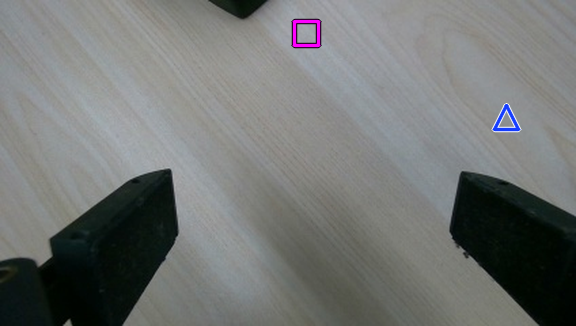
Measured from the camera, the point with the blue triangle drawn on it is 0.146 m away.
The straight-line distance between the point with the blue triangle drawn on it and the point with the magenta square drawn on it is 0.110 m.
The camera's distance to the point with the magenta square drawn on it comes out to 0.156 m.
